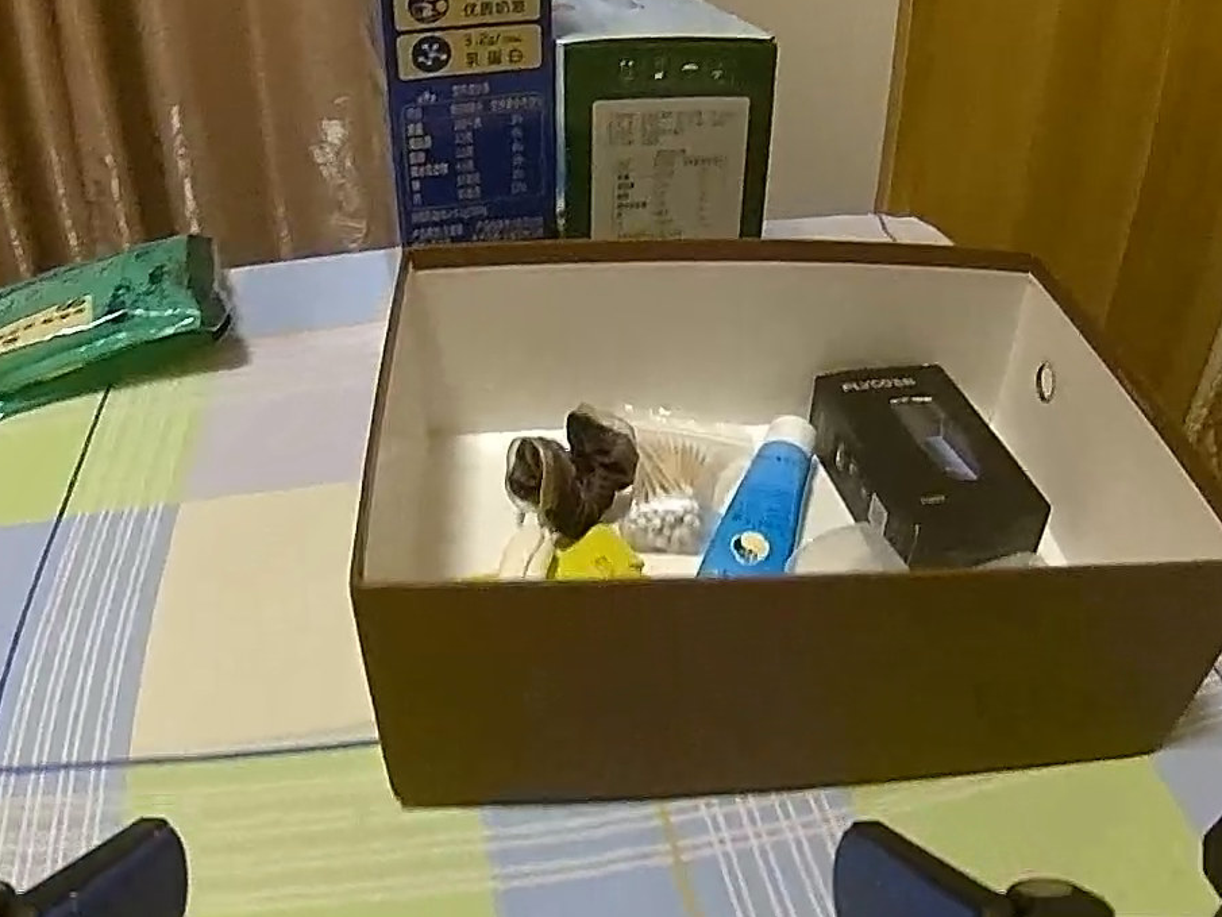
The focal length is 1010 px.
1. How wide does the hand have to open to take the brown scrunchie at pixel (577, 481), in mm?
60
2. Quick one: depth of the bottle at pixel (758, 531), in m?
0.477
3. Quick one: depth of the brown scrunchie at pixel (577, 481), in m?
0.473
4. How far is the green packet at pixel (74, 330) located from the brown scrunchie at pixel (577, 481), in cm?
34.8
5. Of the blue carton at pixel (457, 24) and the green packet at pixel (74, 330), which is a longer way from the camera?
green packet
